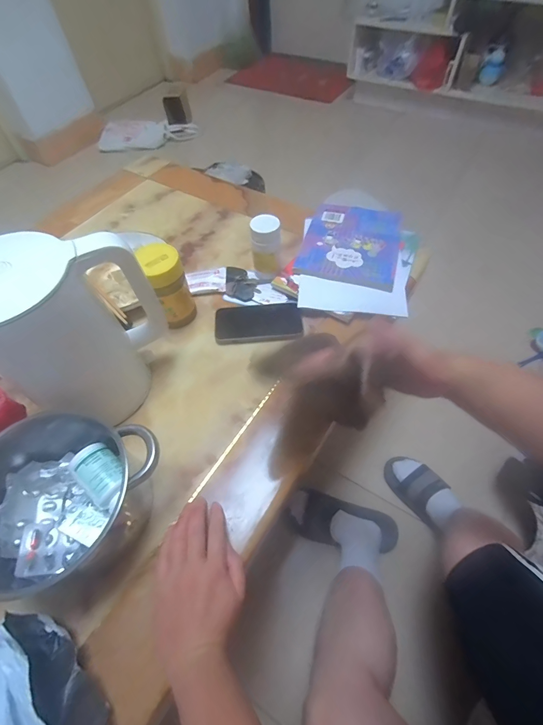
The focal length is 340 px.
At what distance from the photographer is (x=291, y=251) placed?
2.198 ft

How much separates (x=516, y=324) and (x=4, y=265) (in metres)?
1.740

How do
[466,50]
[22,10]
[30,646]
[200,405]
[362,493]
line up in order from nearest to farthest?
[30,646], [200,405], [362,493], [22,10], [466,50]

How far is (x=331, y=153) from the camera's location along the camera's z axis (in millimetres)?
1994

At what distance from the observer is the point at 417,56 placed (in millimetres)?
1796

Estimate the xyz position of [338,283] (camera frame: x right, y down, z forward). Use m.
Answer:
(0.118, -0.139, 0.596)

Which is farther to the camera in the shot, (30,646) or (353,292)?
(353,292)

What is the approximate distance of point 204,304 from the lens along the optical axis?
608 mm

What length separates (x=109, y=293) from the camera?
57.8 centimetres

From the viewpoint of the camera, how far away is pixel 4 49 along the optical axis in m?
1.544

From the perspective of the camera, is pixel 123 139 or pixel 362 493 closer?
pixel 362 493

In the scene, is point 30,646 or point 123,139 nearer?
point 30,646

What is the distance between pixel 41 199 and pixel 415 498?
7.496ft

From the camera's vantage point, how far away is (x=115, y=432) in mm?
367

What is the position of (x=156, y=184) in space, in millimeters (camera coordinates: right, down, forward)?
(-274, -425, 805)

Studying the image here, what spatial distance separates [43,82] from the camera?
168.0 cm

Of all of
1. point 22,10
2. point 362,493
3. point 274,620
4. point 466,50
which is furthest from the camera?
point 466,50

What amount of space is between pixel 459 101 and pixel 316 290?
2097mm

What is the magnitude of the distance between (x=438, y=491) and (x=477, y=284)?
1382mm

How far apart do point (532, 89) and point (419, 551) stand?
8.675ft

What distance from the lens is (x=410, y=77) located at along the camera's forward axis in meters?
1.871

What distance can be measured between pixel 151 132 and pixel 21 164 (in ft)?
2.280

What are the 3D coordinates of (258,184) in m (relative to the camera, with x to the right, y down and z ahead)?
(-0.048, -0.669, 1.269)
